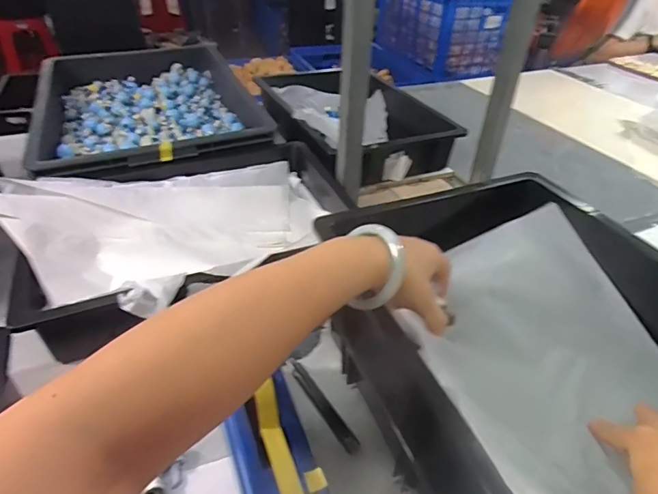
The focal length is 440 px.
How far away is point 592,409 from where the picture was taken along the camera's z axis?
394mm

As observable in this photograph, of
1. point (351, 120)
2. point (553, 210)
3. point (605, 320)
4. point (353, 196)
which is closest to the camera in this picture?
point (605, 320)

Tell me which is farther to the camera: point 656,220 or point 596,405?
point 656,220

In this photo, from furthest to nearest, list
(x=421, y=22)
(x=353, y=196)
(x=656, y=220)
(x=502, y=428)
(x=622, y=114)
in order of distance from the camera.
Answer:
(x=421, y=22) > (x=622, y=114) > (x=656, y=220) > (x=353, y=196) > (x=502, y=428)

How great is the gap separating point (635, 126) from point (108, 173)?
126.2 centimetres

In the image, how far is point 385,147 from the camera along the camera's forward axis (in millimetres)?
810

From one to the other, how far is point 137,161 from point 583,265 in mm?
647

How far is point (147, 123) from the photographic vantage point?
94.1cm

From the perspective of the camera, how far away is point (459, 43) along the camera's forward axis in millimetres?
2285

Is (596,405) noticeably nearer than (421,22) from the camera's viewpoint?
Yes

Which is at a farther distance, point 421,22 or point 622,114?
point 421,22

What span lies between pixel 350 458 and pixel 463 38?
91.83 inches

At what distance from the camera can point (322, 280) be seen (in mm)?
283

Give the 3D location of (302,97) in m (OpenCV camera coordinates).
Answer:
(-0.066, -0.366, 1.087)

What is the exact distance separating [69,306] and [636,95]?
1.614m

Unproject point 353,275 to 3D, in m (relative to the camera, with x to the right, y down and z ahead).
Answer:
(0.017, 0.019, 0.299)

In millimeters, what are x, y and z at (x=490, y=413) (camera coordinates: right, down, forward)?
(141, 145, 387)

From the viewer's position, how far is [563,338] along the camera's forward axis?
45.2 cm

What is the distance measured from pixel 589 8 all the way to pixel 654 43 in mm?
415

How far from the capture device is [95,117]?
0.911 m

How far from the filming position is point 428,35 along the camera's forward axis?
2.348 meters

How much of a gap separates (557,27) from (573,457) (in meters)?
1.686

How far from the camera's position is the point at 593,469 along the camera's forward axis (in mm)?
348
